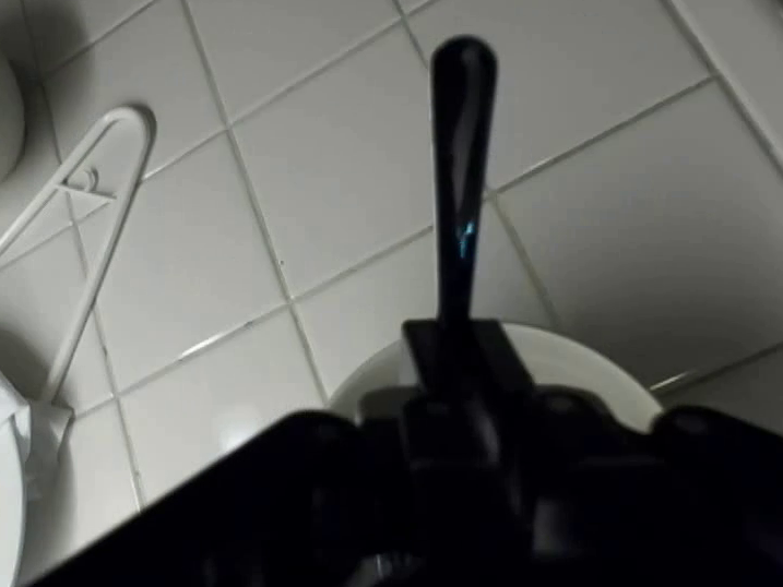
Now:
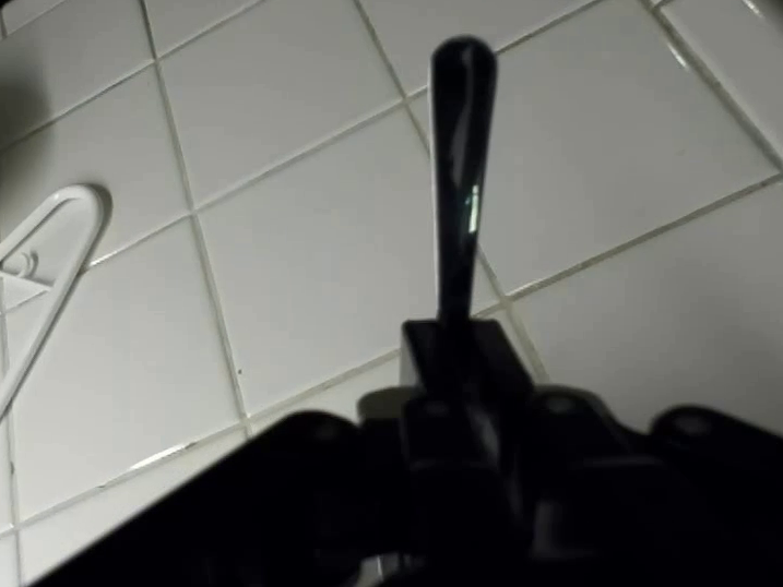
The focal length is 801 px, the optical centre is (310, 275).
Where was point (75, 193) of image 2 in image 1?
[122, 114]
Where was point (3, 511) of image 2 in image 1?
[103, 384]
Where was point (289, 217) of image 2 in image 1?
[311, 129]
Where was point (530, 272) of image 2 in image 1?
[513, 169]
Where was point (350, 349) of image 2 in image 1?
[370, 240]
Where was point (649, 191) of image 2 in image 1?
[609, 95]
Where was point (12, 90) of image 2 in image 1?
[48, 16]
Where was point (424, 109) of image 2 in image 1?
[421, 26]
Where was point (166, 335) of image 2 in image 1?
[217, 235]
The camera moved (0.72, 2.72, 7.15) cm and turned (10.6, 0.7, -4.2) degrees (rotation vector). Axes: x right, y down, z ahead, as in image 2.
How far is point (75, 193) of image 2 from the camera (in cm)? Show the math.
Match in image 1: (122, 114)
Lens distortion: small
With the camera's turn undone = (122, 114) rotated by (-10.6, -0.7, 4.2) degrees = (122, 251)
Parallax in y = 251 - 193 = 58 px
Pixels from centre = 251 - 275 = -24 px
Depth = (focal length * move down - pixels from centre * move ahead) / parallax = (801 * 2.72 - (-24) * 7.15) / 58 = (2178.72 - (-171.6)) / 58 = 2350.32 / 58 = 40.5 cm
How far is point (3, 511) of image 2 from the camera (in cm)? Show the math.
Match in image 1: (103, 384)
Lens distortion: small
With the camera's turn undone = (103, 384) rotated by (-10.6, -0.7, 4.2) degrees = (70, 524)
Parallax in x = 70 - 3 = 67 px
Pixels from centre = 70 - 310 = -240 px
Depth = (focal length * move right - pixels from centre * move ahead) / parallax = (801 * 0.72 - (-240) * 7.15) / 67 = (576.72 - (-1716)) / 67 = 2292.72 / 67 = 34.2 cm
